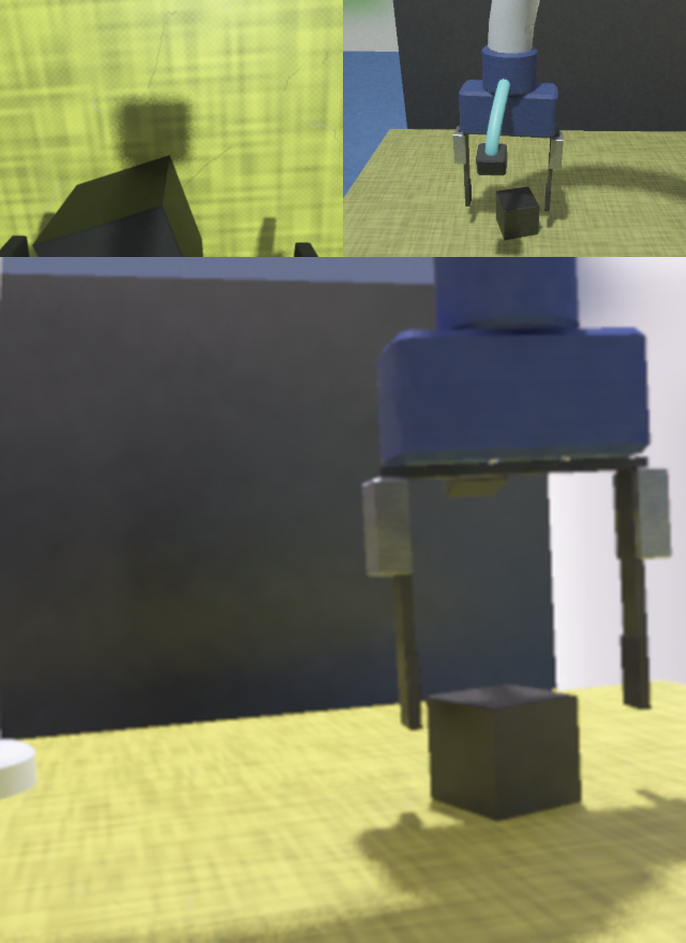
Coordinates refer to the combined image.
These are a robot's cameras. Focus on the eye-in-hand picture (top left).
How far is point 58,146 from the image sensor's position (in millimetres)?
163

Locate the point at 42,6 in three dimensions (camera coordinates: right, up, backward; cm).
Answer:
(-5.7, 5.4, -14.5)

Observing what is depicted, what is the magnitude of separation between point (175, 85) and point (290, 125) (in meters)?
0.058

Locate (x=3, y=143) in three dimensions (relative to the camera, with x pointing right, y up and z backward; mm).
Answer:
(-83, -7, -164)

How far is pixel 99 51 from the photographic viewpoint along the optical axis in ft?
0.488

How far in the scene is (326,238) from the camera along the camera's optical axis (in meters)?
0.170

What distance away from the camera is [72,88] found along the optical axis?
0.154 m

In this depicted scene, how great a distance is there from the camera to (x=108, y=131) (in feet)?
0.523

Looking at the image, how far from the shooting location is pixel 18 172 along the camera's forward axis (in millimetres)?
168

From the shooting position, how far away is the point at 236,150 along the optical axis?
6.26 inches

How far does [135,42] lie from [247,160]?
0.256 ft

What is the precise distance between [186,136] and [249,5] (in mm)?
66

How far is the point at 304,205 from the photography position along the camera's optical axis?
0.544ft
